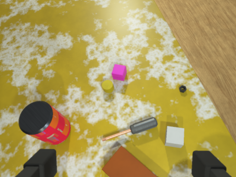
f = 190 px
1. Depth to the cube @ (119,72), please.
about 50.1cm
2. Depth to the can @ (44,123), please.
about 37.5cm
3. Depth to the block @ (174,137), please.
about 39.9cm
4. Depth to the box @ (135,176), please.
about 37.7cm
